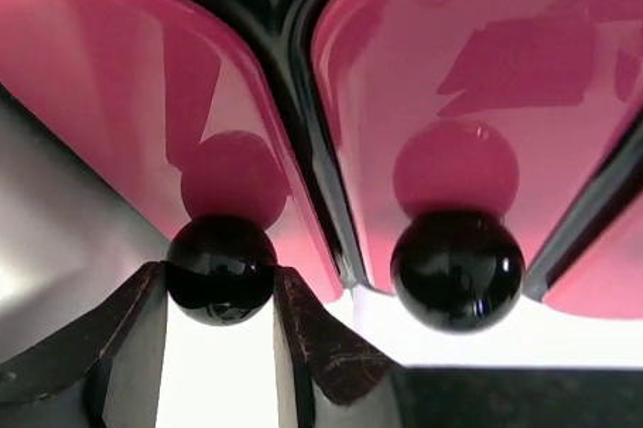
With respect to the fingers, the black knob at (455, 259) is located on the right.
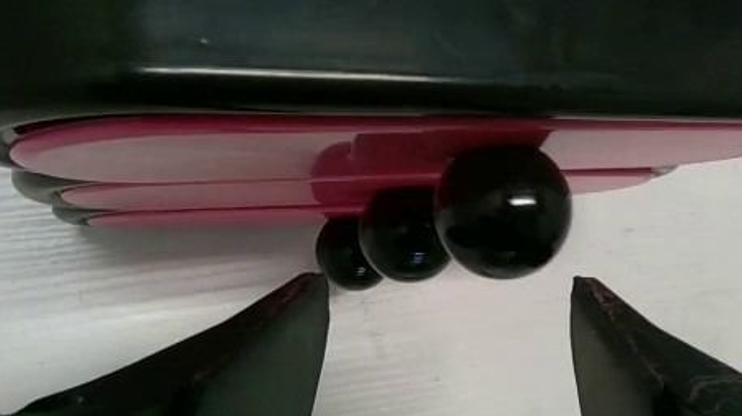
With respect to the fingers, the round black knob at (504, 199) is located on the right.
